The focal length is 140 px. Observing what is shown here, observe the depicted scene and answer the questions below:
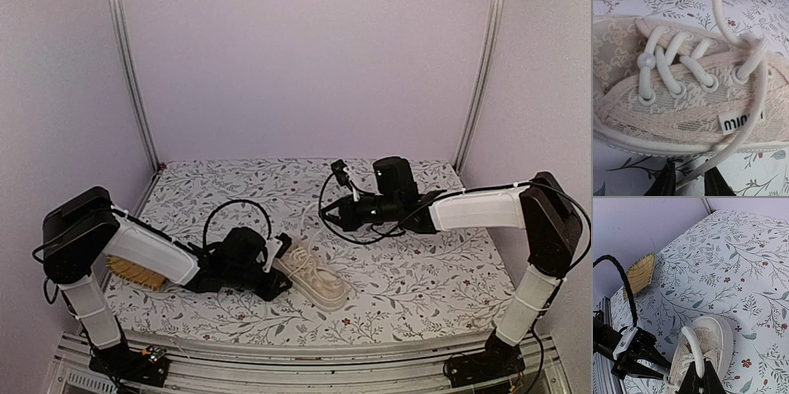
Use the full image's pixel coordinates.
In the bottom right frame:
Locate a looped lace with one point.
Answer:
[693, 345]

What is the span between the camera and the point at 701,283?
362 millimetres

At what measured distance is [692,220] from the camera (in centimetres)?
66.9

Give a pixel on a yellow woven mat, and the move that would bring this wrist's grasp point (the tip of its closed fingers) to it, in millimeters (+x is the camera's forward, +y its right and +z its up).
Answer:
[640, 273], offset (455, -217, 143)

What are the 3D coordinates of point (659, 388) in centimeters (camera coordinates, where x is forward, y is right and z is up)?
(24.5, -7.0, -19.6)

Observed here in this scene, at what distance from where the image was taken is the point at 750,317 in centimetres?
24.9

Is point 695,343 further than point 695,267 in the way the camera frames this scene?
No

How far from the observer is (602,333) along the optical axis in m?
0.213

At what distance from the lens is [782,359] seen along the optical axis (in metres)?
0.176

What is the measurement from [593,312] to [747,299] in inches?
27.04

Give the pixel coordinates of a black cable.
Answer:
[622,275]

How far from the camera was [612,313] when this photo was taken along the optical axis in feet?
1.663

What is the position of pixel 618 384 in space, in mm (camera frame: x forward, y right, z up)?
(295, -205, -242)

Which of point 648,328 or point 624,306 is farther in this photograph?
point 624,306

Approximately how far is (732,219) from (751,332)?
1.535 ft

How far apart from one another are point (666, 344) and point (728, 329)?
0.153 metres

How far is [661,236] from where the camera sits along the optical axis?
642 millimetres

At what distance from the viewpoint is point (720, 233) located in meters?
0.467

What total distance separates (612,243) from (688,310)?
499 mm

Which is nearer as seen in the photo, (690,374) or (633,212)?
(690,374)
